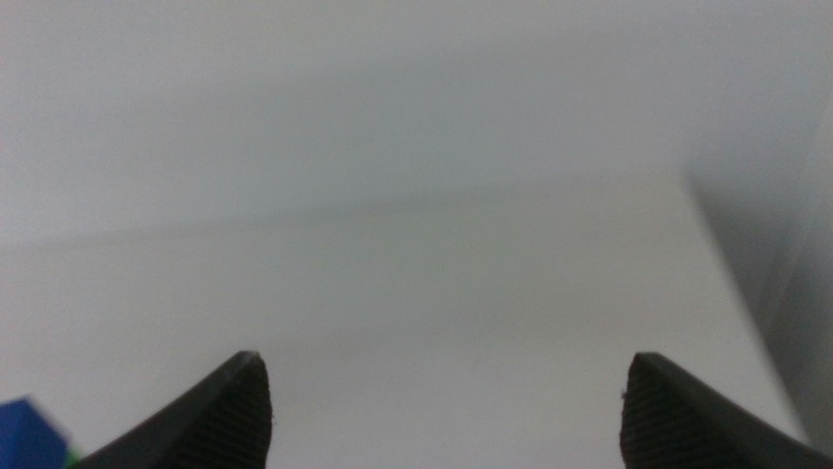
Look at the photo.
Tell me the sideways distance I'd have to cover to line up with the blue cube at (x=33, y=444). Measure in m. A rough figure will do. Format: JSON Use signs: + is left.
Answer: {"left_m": 0.24}
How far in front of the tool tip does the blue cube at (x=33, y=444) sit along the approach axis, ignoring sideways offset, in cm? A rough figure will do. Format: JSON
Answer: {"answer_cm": 19}
